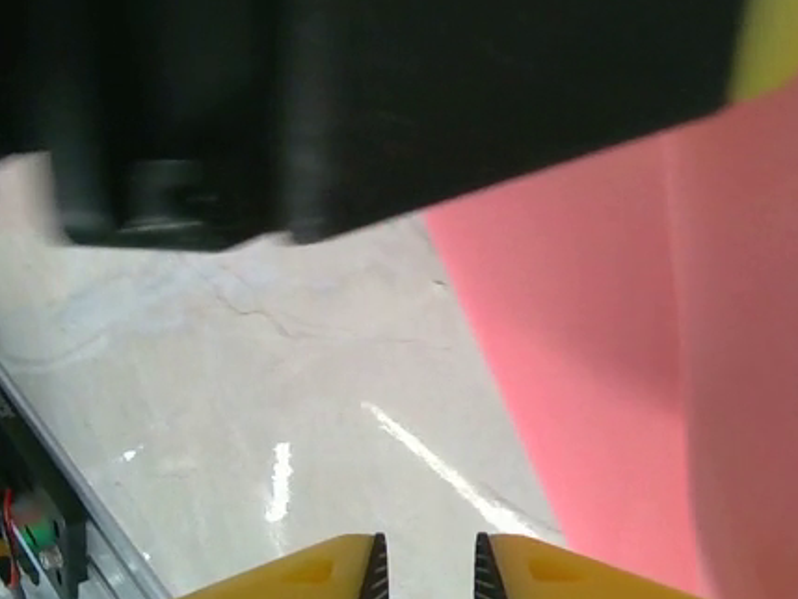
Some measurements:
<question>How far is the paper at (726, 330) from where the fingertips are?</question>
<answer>My estimate: 5.4cm.</answer>
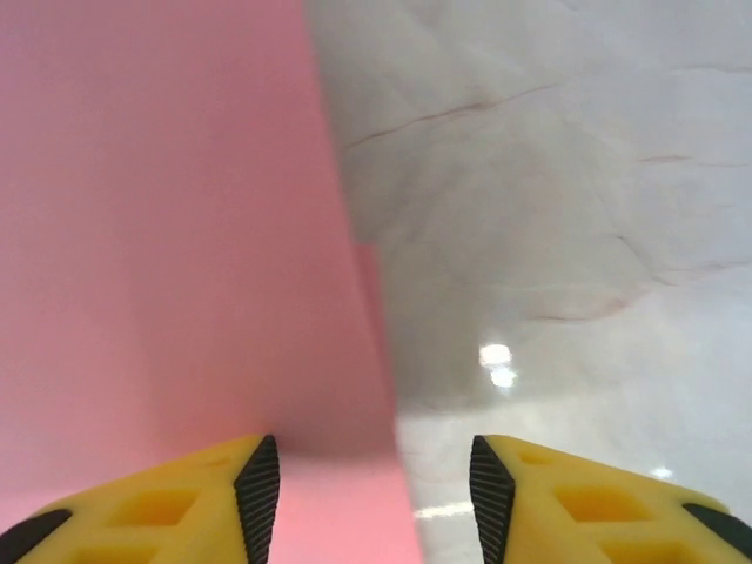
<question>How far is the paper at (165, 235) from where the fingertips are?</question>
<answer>My estimate: 5.9cm.</answer>
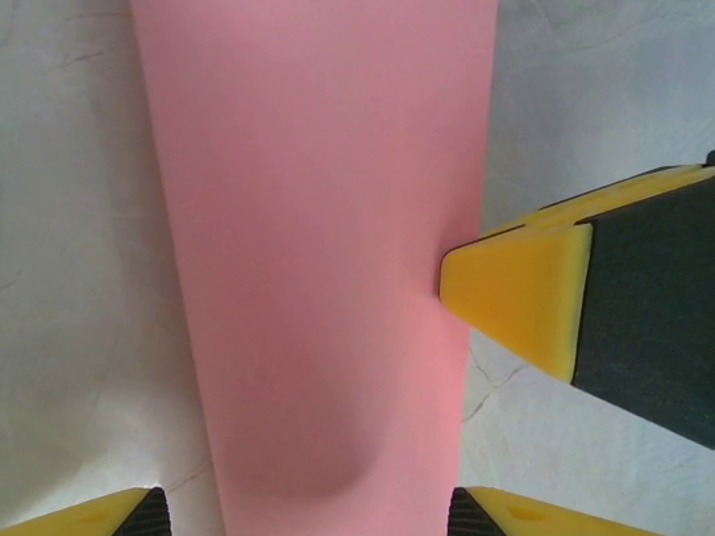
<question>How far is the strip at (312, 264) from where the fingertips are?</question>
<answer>My estimate: 5.7cm.</answer>
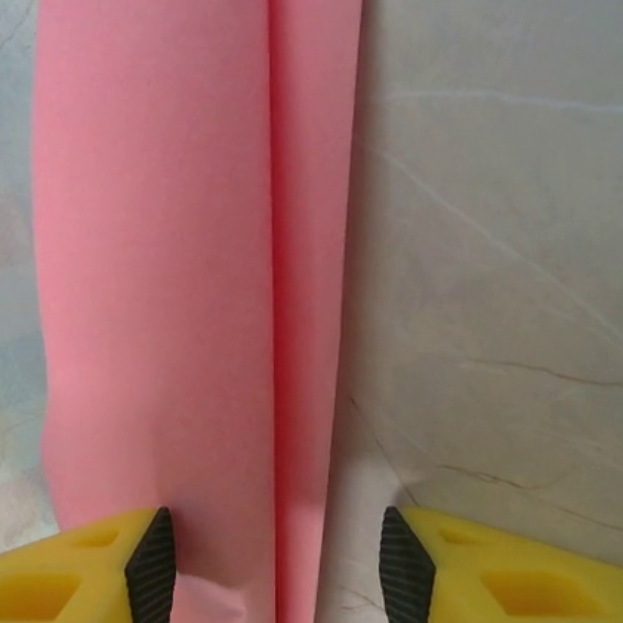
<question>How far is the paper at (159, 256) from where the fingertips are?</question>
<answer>My estimate: 4.8cm.</answer>
